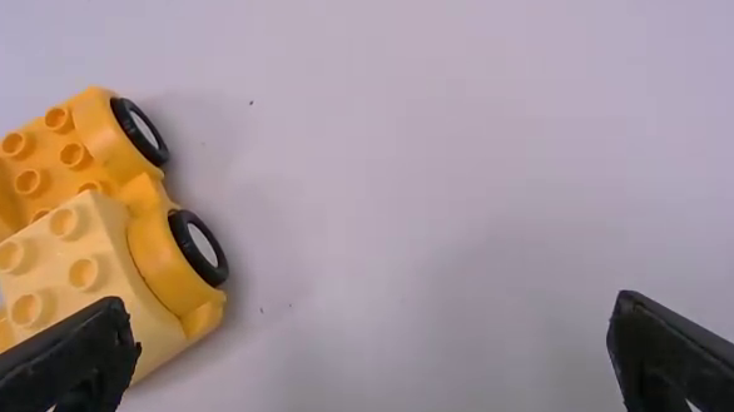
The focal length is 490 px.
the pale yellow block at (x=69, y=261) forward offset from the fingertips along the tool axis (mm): 32
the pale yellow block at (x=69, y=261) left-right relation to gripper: left
